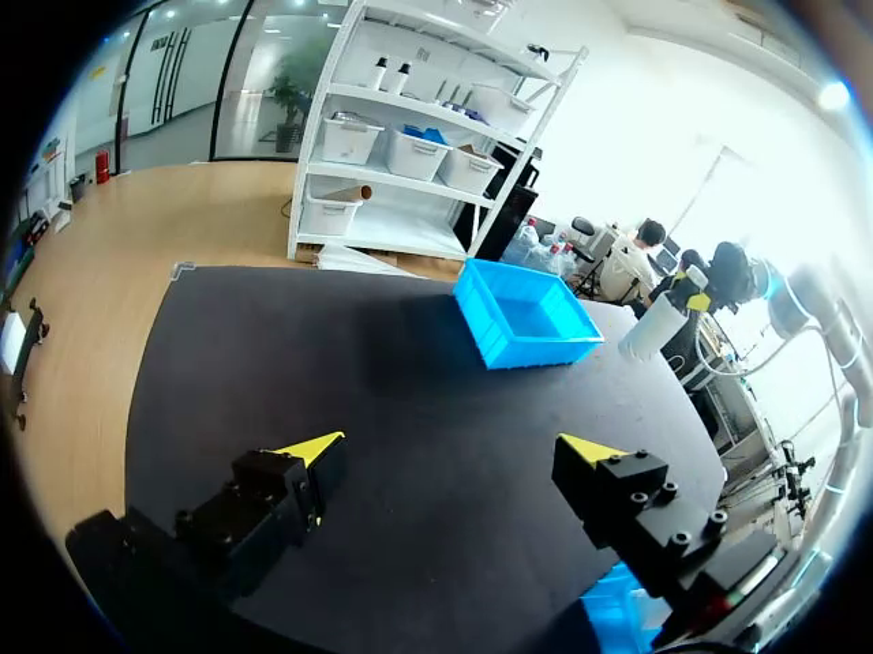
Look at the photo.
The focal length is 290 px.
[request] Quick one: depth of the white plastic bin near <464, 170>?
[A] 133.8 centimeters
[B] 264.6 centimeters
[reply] A
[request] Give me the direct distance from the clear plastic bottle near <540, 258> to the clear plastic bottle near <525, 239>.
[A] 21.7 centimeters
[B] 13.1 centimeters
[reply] A
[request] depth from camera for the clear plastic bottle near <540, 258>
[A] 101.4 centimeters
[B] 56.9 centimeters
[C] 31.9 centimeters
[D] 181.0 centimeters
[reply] D
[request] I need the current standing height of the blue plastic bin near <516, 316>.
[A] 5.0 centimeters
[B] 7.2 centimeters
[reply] B
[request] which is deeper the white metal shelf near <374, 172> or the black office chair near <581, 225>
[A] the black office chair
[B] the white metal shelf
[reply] A
